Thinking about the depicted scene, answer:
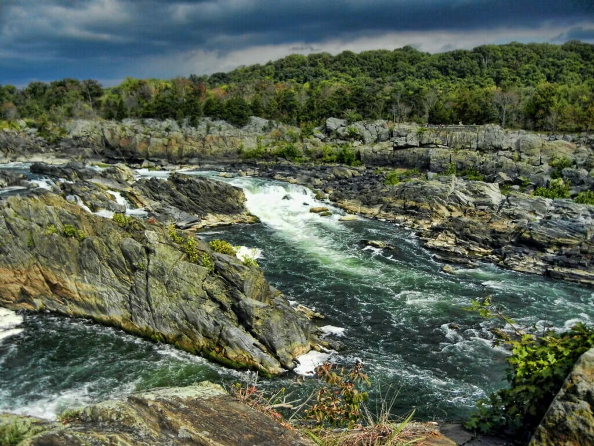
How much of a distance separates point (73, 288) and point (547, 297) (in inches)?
1229

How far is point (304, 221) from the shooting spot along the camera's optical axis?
48.1 meters

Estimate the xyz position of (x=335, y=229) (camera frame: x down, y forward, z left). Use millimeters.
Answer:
(706, 45281, -4081)

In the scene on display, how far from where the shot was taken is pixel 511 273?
3466 cm

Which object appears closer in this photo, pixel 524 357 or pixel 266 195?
pixel 524 357

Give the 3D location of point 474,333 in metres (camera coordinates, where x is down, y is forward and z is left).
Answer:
(6.42, 24.88, -10.33)

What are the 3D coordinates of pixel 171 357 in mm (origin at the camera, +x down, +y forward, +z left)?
(6800, 21672, 6330)

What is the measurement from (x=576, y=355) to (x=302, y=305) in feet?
67.6

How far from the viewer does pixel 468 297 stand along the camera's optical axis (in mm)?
29641

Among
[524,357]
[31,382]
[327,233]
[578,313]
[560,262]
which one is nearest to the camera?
[524,357]

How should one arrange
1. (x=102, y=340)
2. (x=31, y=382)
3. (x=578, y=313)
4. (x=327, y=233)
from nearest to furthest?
(x=31, y=382) → (x=102, y=340) → (x=578, y=313) → (x=327, y=233)

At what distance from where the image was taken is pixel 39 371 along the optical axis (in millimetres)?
20281

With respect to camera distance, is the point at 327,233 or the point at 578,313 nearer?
the point at 578,313

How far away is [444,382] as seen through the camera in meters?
20.5

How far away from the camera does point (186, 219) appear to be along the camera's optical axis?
45688mm

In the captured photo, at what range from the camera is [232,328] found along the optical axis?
21.7 metres

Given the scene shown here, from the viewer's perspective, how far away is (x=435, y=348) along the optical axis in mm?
23484

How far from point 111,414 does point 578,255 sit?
37.8 meters

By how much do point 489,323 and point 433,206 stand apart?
23.9 meters

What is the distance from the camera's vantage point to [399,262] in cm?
3612

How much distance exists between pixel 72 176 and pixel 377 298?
39.9 meters

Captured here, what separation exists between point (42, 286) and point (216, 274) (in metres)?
11.1

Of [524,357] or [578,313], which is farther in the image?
[578,313]
